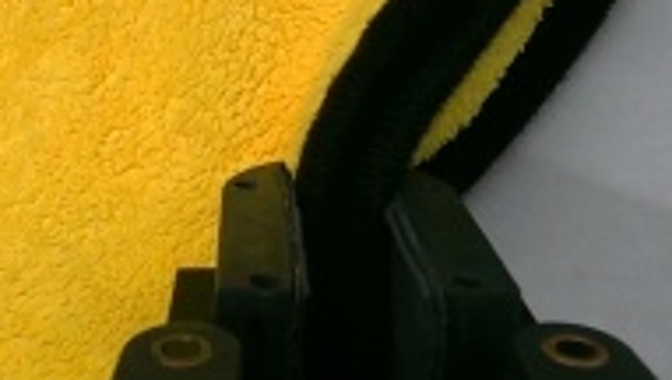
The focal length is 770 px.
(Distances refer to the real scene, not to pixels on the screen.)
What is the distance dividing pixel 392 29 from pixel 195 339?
0.162 feet

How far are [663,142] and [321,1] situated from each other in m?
0.06

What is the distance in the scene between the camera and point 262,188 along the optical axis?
0.09 m

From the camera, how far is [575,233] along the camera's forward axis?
4.48 inches

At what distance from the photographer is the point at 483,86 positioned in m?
0.10

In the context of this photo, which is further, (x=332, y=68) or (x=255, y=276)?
(x=332, y=68)

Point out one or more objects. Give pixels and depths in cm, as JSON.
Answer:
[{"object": "yellow cloth", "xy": [100, 58], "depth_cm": 13.3}]

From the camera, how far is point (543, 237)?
115 mm

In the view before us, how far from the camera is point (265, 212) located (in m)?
0.09

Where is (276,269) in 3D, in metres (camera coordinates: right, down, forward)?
(-0.006, 0.008, 0.076)

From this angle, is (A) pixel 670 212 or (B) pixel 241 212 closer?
(B) pixel 241 212

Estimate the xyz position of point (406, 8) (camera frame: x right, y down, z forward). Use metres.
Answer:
(0.009, -0.023, 0.099)

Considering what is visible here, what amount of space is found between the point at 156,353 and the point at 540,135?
0.06m

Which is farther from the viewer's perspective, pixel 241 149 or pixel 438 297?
pixel 241 149

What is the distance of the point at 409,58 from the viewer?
0.10m

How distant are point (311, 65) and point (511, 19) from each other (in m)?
0.03

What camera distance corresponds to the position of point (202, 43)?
0.13 metres

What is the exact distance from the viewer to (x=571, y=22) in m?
0.10
